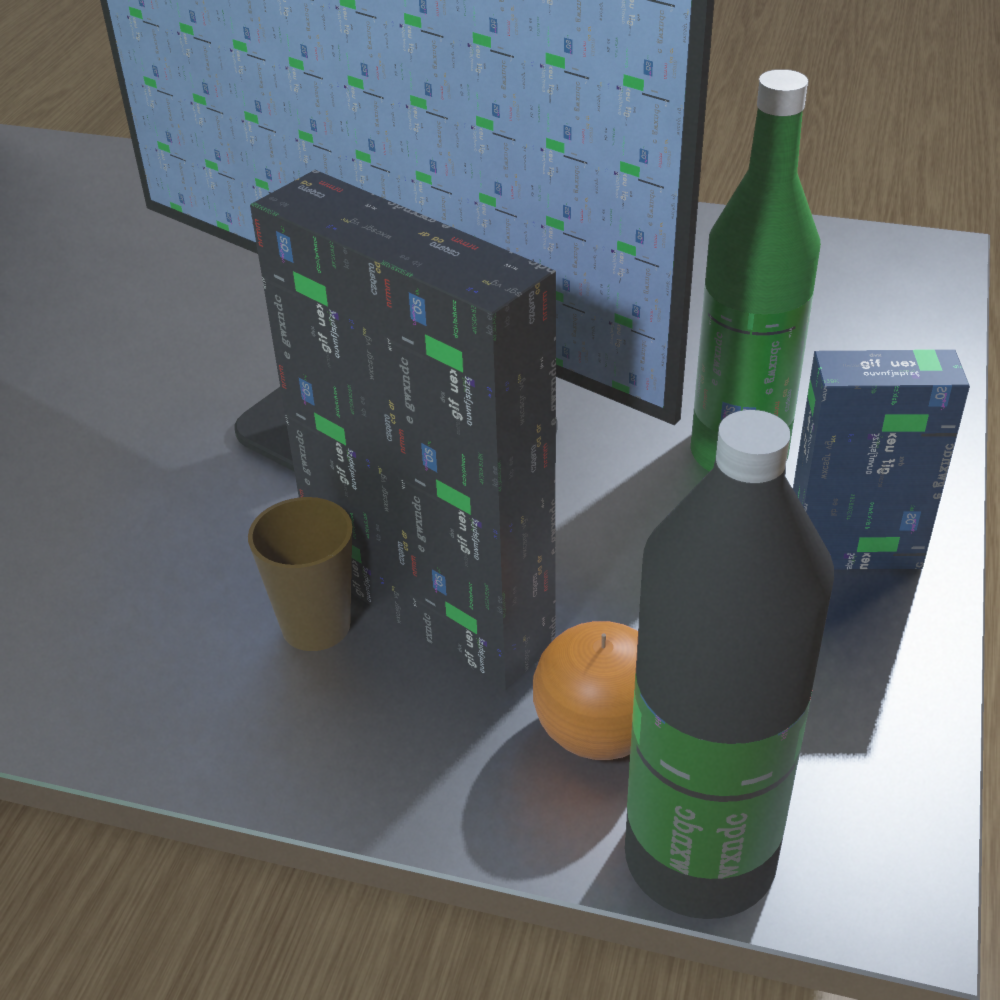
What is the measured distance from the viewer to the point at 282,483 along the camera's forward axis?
1034mm

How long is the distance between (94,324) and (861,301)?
683mm

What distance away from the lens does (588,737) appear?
78.9 cm

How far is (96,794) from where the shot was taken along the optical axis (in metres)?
0.822

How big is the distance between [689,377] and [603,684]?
1.344 ft

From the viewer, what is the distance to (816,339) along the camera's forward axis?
1157 mm

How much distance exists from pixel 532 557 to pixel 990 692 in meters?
1.081

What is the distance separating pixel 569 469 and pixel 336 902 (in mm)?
702

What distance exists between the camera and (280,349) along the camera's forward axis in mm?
832

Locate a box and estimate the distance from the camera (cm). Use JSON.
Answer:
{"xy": [421, 412], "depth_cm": 76.8}

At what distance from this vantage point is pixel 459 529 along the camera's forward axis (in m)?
0.807

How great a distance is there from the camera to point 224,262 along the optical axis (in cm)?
127.5

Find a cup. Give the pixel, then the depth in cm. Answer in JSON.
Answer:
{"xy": [309, 587], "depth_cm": 85.4}

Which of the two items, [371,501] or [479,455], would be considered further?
[371,501]

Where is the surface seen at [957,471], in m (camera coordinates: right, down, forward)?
(0.347, -0.022, 1.024)

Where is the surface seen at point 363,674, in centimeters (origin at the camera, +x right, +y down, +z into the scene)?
(-9.0, 11.5, 88.8)

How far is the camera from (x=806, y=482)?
0.901m

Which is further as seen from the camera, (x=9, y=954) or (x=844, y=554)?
(x=9, y=954)

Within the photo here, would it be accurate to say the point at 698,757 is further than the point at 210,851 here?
No
